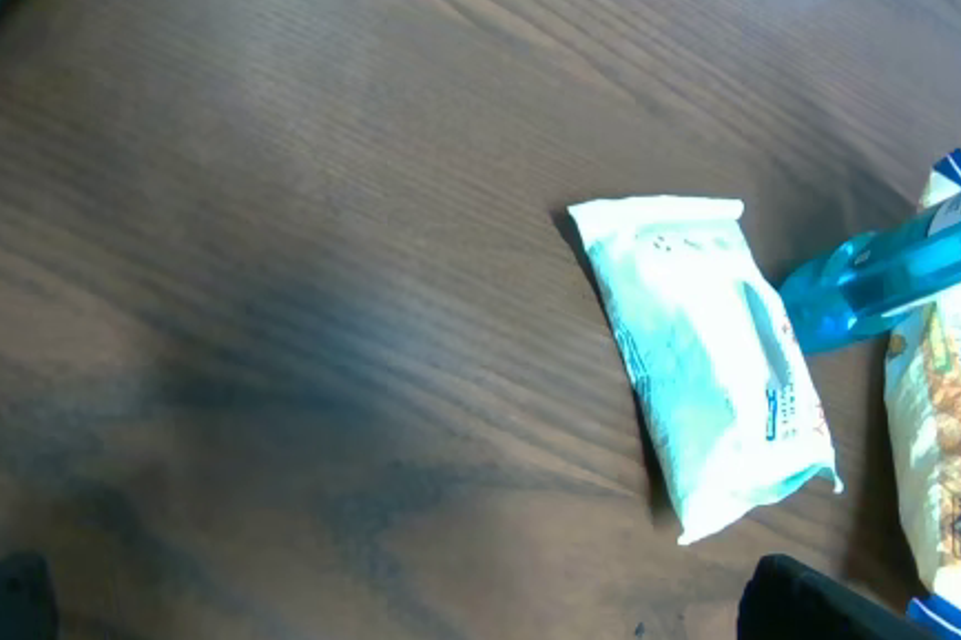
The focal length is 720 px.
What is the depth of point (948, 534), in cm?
25.7
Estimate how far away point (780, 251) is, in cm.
32.0
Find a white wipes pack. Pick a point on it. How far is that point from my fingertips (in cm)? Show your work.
Where the fingertips would meet: pixel (384, 595), depth: about 9.5 cm
White wipes pack: pixel (705, 337), depth: about 23.8 cm
Ahead = object depth - fingertip depth = 23.8 - 9.5 = 14.3 cm
Right of the fingertips: about 10.5 cm
Down from the fingertips: about -3.5 cm
Distance = sqrt(ahead^2 + right^2 + down^2) = sqrt(14.3^2 + 10.5^2 + (-3.5)^2) = 18.1 cm
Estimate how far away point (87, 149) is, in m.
0.212
